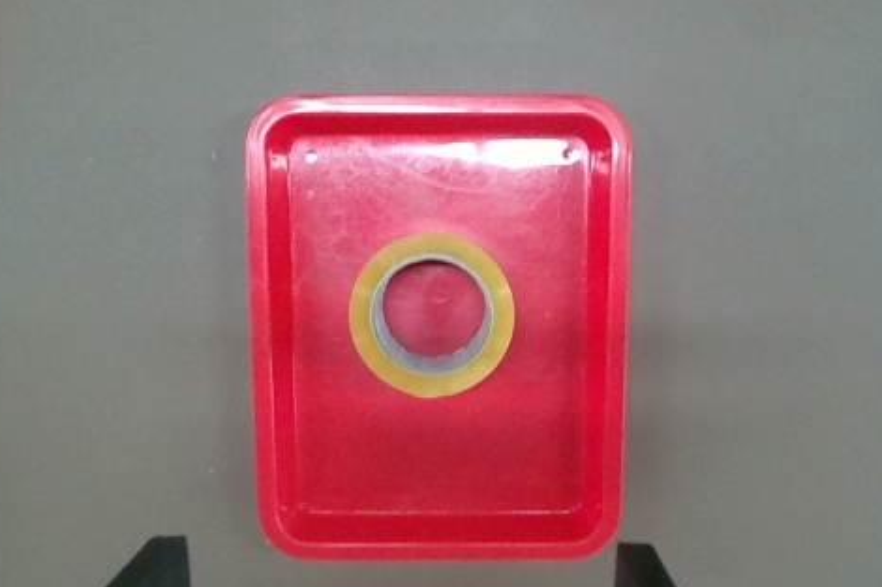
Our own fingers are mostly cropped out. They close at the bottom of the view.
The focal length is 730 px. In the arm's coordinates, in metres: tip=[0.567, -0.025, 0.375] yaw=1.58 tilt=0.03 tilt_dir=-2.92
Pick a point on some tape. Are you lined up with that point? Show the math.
Tape: at (421, 376)
Where the gripper would land: (441, 332)
Gap right in the image ≈ -0.013 m
Gap up in the image ≈ -0.023 m
Image right, in the arm's axes = (cos(yaw), sin(yaw)) = (cos(1.58), sin(1.58)) = (-0.009, 1.000)
Image up, in the arm's axes = (-sin(yaw), cos(yaw)) = (-1.000, -0.009)
Move = gap right × image right + gap up × image up = -0.013 × (-0.009, 1.000) + (-0.023) × (-1.000, -0.009) = (0.023, -0.013) m
Goal = tip + move = (0.567, -0.025) + (0.023, -0.013) = (0.590, -0.038) m
Length of the move = √(0.023² + (-0.013)²) = 0.026 m
Lined up (within 0.02 m)? 0.026 ≥ 0.02, so no
